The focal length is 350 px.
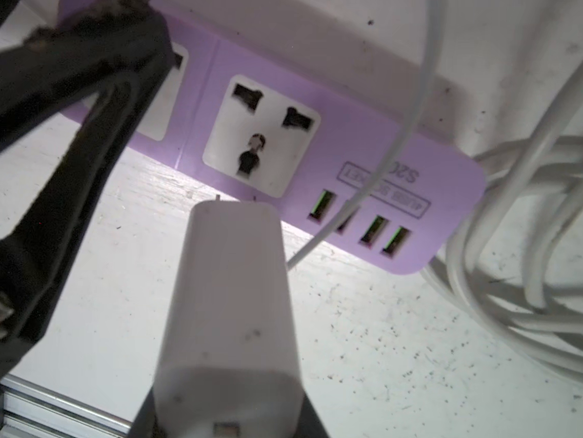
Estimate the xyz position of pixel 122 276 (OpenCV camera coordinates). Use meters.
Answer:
(-0.099, 0.032, 0.189)

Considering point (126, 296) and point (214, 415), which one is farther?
point (126, 296)

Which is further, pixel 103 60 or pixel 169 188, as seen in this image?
pixel 169 188

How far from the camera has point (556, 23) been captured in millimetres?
137

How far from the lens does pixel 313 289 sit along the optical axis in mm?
192

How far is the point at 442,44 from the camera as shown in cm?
13.8

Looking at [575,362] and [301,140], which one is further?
[575,362]

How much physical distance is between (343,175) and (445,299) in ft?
0.33

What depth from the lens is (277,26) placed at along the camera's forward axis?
0.436ft

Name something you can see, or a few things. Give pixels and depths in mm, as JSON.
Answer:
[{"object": "free socket", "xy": [260, 135], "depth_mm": 123}, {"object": "white charger plug", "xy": [228, 298], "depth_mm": 73}]

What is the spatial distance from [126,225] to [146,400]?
115 millimetres

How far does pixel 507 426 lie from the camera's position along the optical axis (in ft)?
0.77

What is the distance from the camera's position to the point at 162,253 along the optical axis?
0.18m

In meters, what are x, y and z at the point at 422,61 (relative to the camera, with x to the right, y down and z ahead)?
(0.049, -0.057, 0.141)

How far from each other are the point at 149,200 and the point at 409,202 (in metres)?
0.12

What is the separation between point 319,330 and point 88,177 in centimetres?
16.0

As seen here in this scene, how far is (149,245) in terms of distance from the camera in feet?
0.59

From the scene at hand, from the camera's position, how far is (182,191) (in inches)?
6.49
